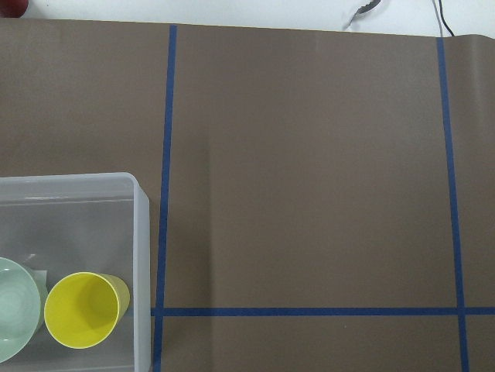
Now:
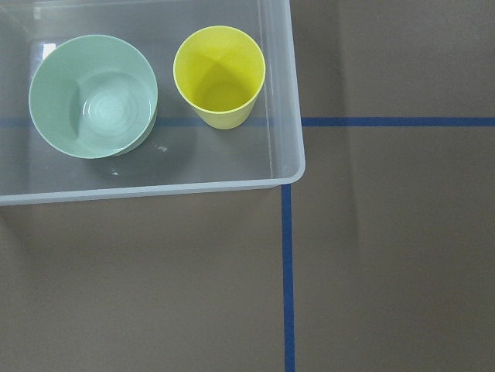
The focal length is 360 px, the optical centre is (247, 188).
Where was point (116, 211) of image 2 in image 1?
out of view
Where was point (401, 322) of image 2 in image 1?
out of view
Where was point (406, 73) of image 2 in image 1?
[262, 271]
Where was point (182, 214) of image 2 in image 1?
out of view
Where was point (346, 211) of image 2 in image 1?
out of view
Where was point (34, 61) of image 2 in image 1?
out of view
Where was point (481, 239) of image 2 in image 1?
out of view
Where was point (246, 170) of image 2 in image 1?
[122, 357]
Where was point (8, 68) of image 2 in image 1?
out of view
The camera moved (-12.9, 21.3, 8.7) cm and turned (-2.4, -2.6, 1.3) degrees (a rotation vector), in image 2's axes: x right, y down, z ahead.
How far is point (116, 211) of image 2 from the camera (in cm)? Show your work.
In image 1: out of view, so can't triangulate
Depth ≈ 36.8 cm
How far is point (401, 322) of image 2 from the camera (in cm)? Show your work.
In image 1: out of view, so can't triangulate
Depth ≈ 35.9 cm
